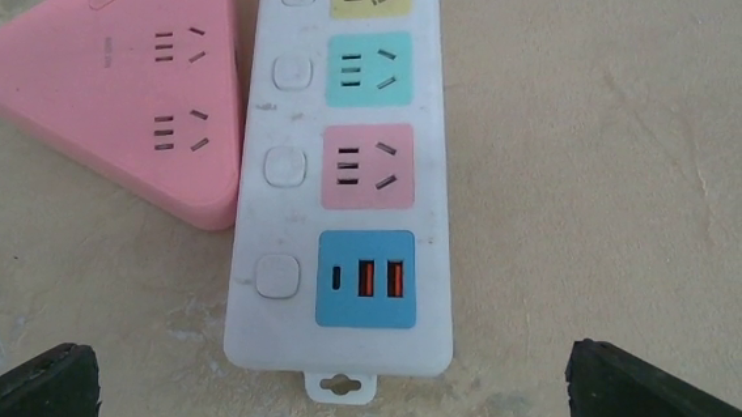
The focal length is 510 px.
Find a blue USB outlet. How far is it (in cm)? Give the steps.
Pixel: (365, 266)
Edges: (317, 279), (414, 279)
Size in the image = 414 - 317 = 97 px
Actual size ~ 3.3 cm
Distance = focal length * actual size / size in the image = 510 * 3.3 / 97 = 17.4 cm
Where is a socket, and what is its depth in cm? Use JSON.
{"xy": [115, 72], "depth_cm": 21.4}
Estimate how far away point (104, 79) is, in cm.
21.3
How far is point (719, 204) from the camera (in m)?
0.196
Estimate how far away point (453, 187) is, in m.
0.214
